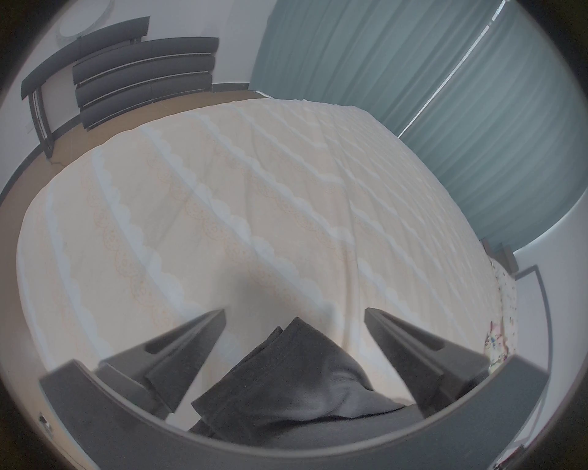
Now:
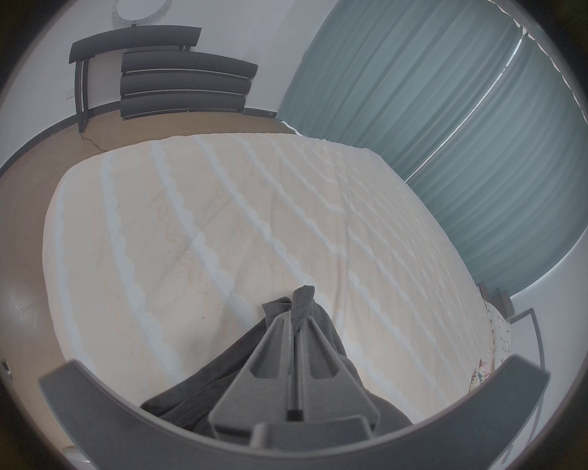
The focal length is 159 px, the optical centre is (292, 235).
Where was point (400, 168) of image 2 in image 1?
[390, 125]
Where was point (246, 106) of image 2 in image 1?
[214, 82]
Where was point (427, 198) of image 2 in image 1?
[422, 154]
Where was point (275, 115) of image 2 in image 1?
[247, 86]
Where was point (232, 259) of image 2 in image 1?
[201, 282]
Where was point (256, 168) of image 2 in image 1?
[220, 145]
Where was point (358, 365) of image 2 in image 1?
[379, 370]
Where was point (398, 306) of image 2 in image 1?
[416, 288]
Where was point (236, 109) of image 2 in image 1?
[204, 88]
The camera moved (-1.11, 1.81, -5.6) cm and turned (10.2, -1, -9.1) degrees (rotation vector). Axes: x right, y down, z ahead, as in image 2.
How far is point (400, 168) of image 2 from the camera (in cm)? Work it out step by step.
Same point in image 1: (390, 125)
Lens distortion: too large to triangulate
Depth ≈ 117.6 cm
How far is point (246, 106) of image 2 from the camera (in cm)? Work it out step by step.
Same point in image 1: (214, 82)
Lens distortion: too large to triangulate
Depth ≈ 144.4 cm
